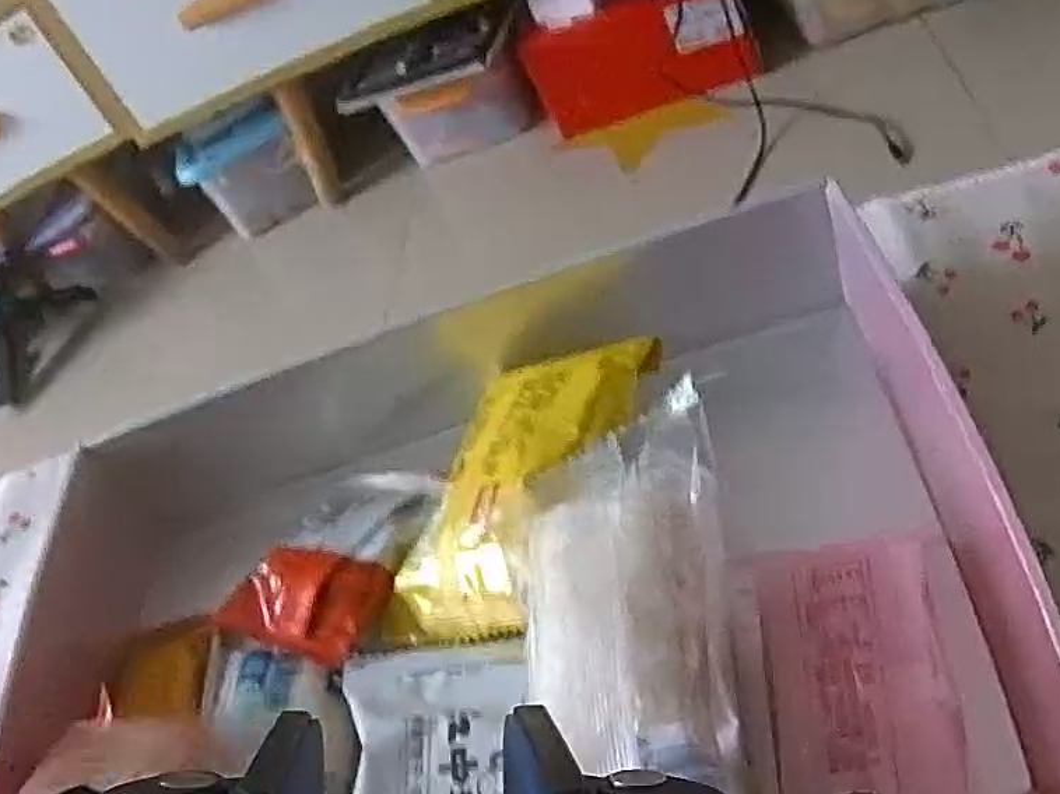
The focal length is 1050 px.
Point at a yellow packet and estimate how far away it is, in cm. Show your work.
Location: (537, 418)
Endpoints: (434, 642), (585, 351)
Size in the image = √((585 − 434)² + (642 − 351)²) = 328 px
Actual size ≈ 8.6 cm
Depth = focal length × actual size ÷ size in the image = 1050 × 8.6 ÷ 328 = 27.5 cm
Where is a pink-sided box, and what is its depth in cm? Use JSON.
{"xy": [832, 406], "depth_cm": 26.7}
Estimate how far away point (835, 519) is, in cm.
24.5
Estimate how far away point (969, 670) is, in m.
0.19
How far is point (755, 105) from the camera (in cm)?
92.9
